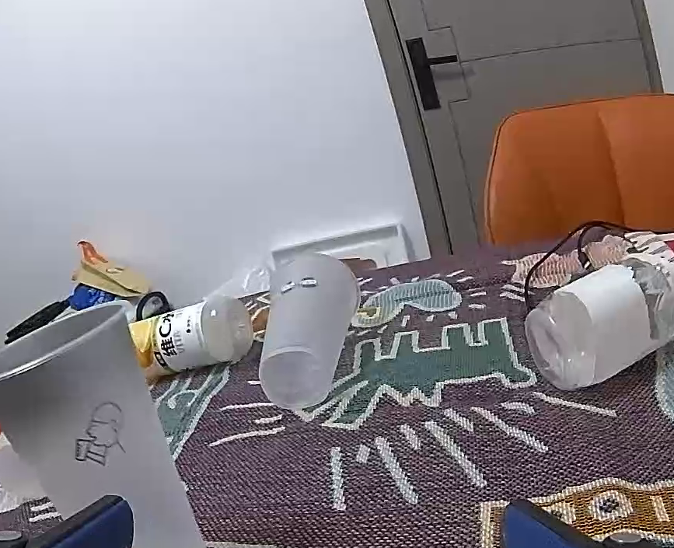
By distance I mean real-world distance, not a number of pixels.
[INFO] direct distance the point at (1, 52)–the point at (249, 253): 1.33 m
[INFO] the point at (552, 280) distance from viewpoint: 0.53 m
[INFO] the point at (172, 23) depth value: 1.83 m
